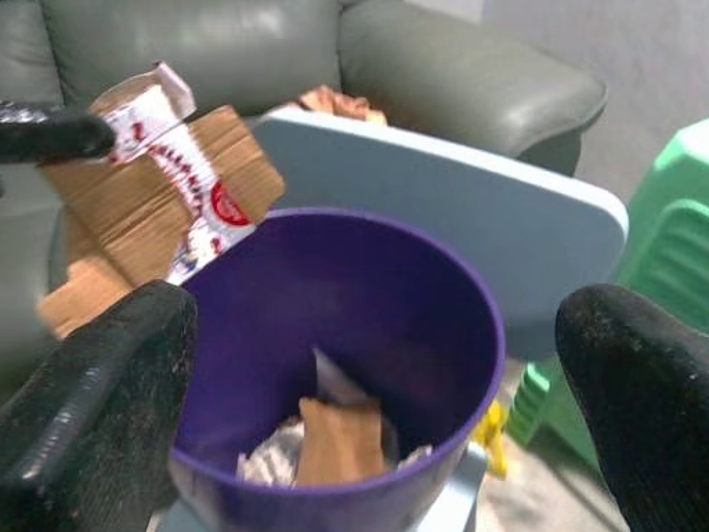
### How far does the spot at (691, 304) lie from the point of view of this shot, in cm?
Its depth is about 69.5 centimeters.

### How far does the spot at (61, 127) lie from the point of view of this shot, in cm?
Its depth is about 29.6 centimeters.

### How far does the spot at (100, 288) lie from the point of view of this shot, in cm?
Its depth is about 32.8 centimeters.

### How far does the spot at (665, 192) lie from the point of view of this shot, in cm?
Its depth is about 68.4 centimeters.

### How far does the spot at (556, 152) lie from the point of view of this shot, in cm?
Its depth is about 83.1 centimeters.

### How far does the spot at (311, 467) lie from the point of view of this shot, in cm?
Its depth is about 56.4 centimeters.

